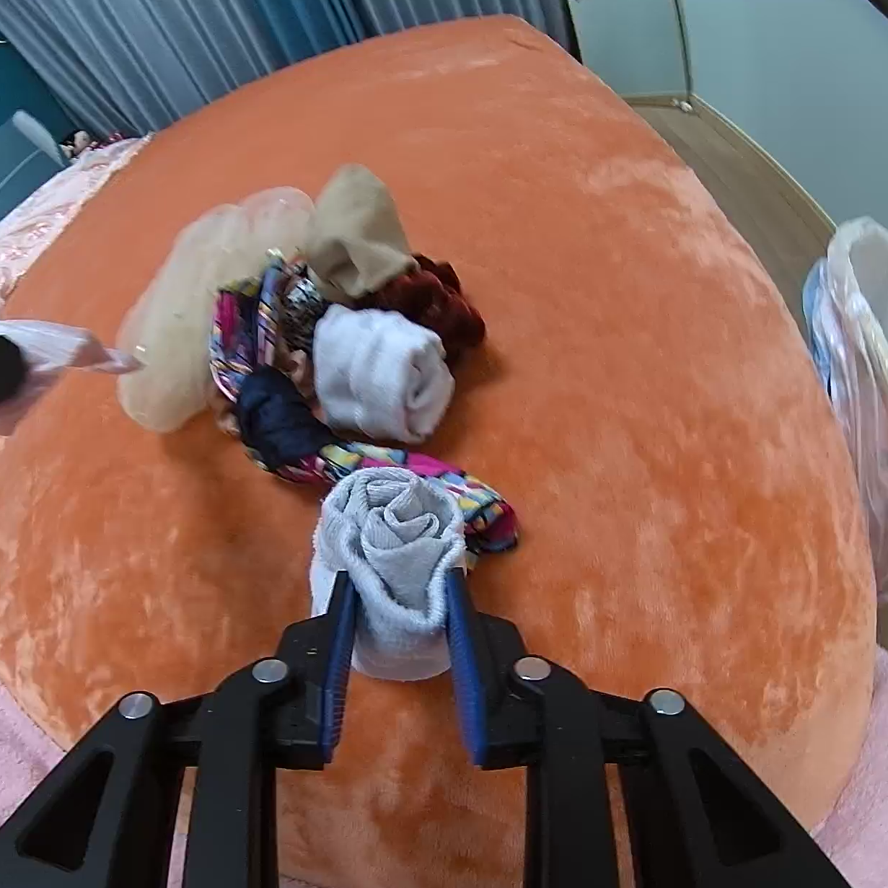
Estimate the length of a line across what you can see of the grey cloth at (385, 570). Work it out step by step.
Actual size ≈ 6.1 cm
Opposite edges: (371, 675), (400, 469)
Apparent size = √((400 - 371)² + (675 - 469)²) = 208 px
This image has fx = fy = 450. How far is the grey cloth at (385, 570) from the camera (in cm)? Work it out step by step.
Distance from the camera = focal length × actual size / apparent size = 450 × 6.1 / 208 = 13.2 cm
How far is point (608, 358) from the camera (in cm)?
18.5
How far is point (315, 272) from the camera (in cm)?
18.9
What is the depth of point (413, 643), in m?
0.108
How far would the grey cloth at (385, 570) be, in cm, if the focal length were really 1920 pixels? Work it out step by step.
Distance from the camera = focal length × actual size / apparent size = 1920 × 6.1 / 208 = 56.3 cm
